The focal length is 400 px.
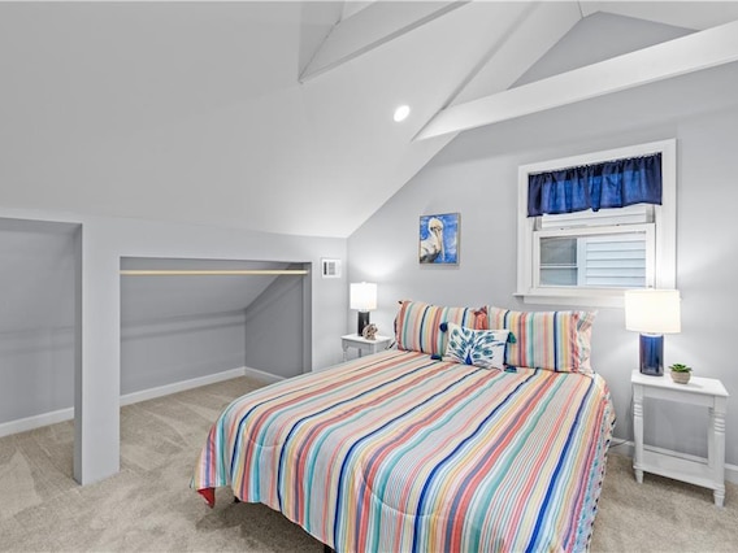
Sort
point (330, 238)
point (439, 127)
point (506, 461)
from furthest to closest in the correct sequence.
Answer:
point (330, 238) > point (439, 127) > point (506, 461)

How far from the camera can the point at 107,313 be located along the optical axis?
236 cm

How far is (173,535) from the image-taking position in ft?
5.98

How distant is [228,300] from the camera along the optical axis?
4.18 meters

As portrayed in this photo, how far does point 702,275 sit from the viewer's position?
8.40ft

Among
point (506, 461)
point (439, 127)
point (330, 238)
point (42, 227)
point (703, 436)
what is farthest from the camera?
point (330, 238)

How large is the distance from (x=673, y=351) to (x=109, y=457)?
3.62 metres

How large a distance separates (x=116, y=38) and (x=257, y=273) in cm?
196

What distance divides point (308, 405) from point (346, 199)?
215 centimetres

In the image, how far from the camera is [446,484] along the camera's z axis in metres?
1.29

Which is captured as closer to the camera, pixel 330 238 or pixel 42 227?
pixel 42 227

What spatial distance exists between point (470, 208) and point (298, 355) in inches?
89.5

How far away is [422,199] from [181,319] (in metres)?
2.68

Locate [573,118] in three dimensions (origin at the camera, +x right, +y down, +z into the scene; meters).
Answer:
(1.50, -1.16, 2.99)

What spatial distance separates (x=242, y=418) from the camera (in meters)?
1.86

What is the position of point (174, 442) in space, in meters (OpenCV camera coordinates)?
(-1.41, 1.20, 2.82)

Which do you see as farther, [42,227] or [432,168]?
[432,168]

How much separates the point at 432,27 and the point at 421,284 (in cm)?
207

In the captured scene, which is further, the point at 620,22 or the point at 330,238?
the point at 330,238

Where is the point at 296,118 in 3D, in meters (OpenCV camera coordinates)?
(-0.45, -0.99, 2.47)

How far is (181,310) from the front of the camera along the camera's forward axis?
385cm

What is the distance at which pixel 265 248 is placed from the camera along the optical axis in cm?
338

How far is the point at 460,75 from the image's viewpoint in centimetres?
301
